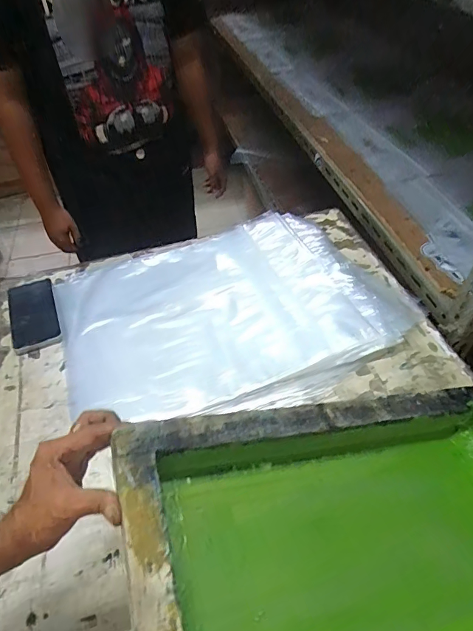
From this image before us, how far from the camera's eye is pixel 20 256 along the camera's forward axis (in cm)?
210.2

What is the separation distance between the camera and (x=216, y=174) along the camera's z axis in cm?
134.7

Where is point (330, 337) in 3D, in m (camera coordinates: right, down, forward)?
(0.142, 0.033, 0.651)

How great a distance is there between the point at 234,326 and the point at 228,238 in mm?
212

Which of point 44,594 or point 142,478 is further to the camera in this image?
point 44,594

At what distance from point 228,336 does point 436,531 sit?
0.388 metres

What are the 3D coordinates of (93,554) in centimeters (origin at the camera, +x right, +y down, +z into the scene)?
(-16.3, 27.4, 49.4)

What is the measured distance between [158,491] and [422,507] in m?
0.282

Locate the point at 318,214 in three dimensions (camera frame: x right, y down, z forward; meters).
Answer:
(0.169, -0.208, 0.894)

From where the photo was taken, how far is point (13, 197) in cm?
224.6

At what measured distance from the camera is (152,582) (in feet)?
1.037

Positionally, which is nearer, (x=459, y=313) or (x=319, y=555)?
(x=319, y=555)

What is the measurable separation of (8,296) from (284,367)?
509 mm

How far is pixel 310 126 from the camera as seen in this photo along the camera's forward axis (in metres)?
1.115

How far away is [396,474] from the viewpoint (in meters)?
0.479

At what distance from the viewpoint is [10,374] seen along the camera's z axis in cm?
67.0

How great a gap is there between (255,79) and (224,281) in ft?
3.208

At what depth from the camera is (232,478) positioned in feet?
1.405

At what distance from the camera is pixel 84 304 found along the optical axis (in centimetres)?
75.6

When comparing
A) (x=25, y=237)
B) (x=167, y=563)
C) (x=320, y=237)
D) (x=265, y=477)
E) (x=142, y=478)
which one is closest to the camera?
(x=167, y=563)

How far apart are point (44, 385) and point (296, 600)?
471mm

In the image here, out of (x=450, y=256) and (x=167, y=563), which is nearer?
(x=167, y=563)

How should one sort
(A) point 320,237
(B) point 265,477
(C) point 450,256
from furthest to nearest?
(A) point 320,237 → (C) point 450,256 → (B) point 265,477
